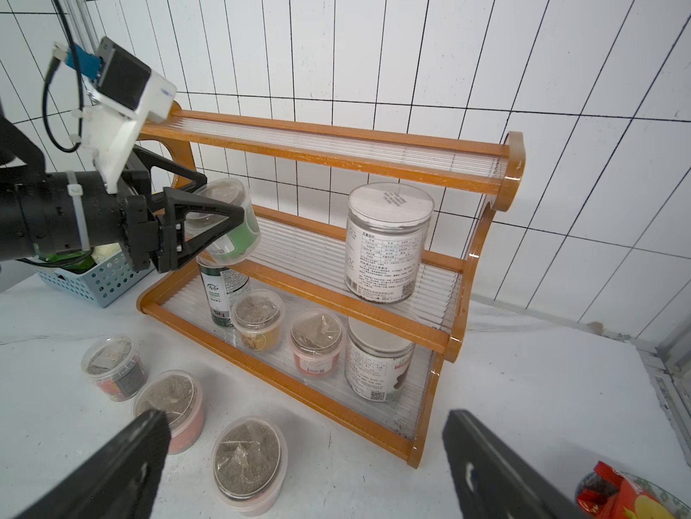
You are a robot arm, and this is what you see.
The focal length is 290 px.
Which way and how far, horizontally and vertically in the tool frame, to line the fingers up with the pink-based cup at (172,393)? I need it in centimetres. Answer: Move 16.5 cm to the left and 20.6 cm down.
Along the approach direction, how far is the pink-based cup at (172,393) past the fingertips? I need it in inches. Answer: 7.3 in.
